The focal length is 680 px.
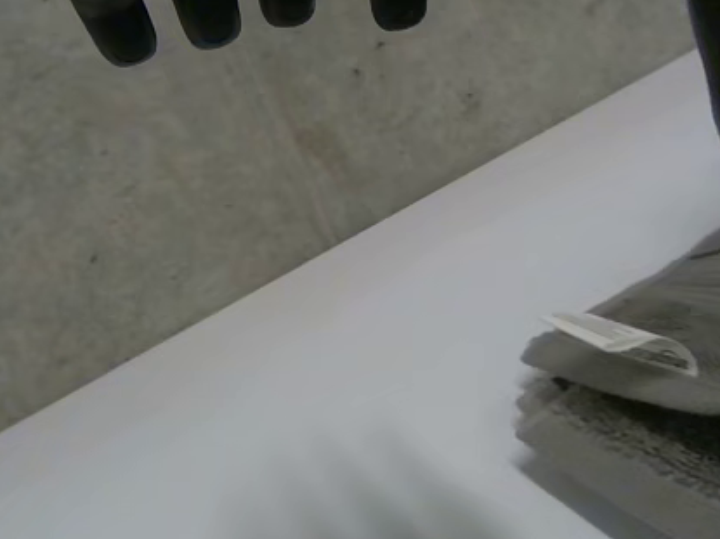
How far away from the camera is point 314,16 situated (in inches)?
26.40

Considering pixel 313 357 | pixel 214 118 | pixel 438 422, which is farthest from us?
pixel 214 118

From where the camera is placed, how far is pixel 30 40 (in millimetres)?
589

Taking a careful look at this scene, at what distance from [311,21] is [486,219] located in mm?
262

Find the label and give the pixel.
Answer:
(623,338)

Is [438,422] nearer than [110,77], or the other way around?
[438,422]

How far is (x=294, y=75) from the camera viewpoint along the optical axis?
673 millimetres

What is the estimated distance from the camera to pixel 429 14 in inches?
28.05

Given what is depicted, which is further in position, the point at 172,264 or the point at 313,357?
the point at 172,264

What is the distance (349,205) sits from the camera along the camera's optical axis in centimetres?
71.6

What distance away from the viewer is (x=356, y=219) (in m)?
0.721

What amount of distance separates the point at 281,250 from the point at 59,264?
0.202 m

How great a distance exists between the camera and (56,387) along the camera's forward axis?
643 mm

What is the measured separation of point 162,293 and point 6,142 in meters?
0.186

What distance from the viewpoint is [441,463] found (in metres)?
0.393

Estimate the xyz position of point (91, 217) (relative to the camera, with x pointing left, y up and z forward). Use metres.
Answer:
(0.241, 0.048, 0.631)

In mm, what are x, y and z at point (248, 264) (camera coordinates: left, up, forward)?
(109, 6, 689)

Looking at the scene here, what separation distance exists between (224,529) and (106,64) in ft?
1.375
